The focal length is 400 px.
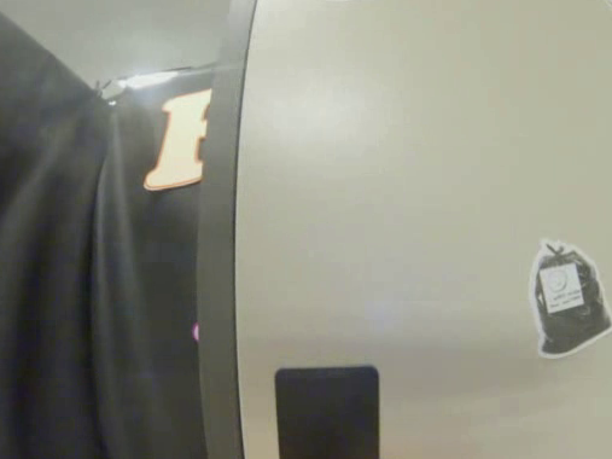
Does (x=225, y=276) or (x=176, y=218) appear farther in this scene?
(x=176, y=218)

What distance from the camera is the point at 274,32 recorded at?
206 mm

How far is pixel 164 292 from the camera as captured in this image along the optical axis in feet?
2.347

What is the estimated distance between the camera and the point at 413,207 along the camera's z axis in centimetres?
15.9

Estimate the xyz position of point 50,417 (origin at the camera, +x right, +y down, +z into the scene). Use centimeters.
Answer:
(-48.0, 34.5, 53.0)

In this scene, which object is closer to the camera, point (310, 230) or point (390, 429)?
point (390, 429)

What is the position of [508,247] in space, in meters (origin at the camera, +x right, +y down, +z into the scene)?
(0.083, 0.004, 0.149)

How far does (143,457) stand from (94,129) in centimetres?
85.4

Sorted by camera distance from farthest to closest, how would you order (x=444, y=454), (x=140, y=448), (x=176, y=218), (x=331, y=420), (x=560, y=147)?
(x=176, y=218)
(x=140, y=448)
(x=560, y=147)
(x=444, y=454)
(x=331, y=420)

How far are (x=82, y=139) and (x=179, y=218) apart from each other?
366mm

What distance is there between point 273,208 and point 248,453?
0.114 meters

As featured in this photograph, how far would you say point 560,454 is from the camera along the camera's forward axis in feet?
0.381

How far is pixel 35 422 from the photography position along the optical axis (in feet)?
1.626

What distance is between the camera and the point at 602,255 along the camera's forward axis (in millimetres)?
144

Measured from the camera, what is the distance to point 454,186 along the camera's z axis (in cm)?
16.1

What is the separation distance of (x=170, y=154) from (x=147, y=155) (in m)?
0.067

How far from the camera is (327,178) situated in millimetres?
167

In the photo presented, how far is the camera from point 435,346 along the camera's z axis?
0.456 ft

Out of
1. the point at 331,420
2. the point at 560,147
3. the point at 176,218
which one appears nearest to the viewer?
the point at 331,420

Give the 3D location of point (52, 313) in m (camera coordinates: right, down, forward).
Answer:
(-0.489, 0.147, 0.632)

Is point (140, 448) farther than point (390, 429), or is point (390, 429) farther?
point (140, 448)

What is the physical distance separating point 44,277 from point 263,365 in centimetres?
69.5

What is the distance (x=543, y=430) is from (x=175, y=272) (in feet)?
2.305
